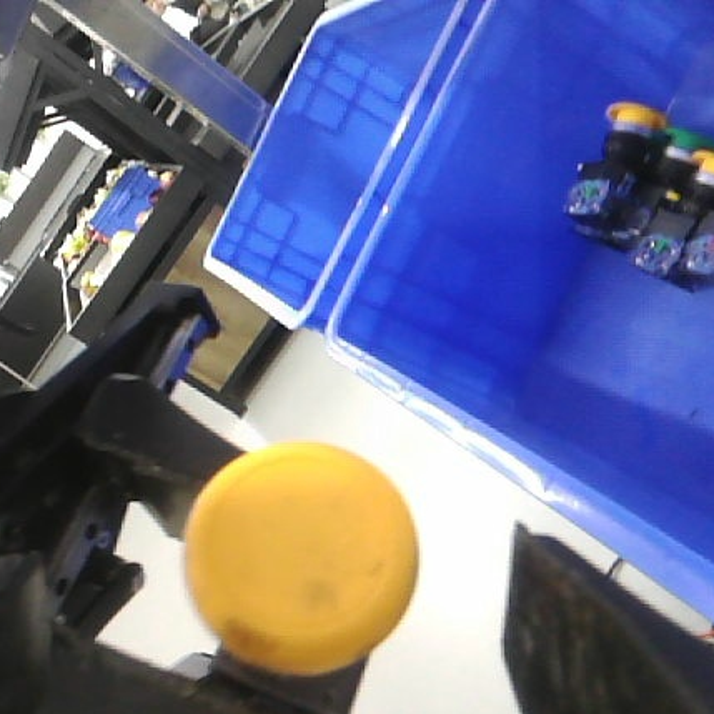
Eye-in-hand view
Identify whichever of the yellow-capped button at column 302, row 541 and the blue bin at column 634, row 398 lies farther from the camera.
The blue bin

